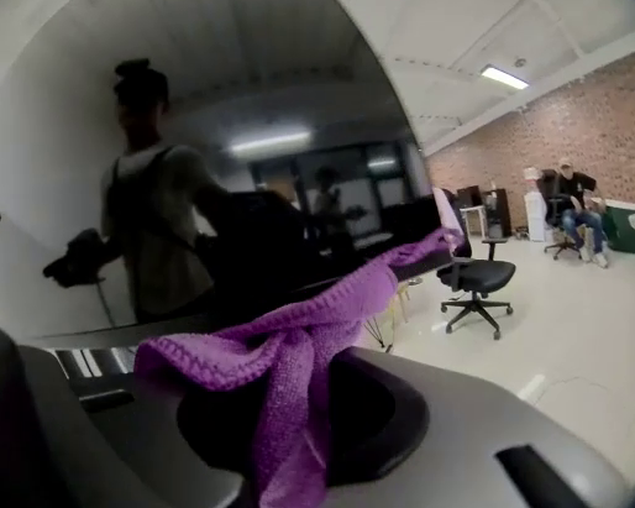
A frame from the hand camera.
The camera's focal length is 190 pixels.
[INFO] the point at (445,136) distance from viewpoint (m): 4.92
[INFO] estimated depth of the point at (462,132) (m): 4.34
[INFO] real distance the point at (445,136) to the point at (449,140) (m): 0.21
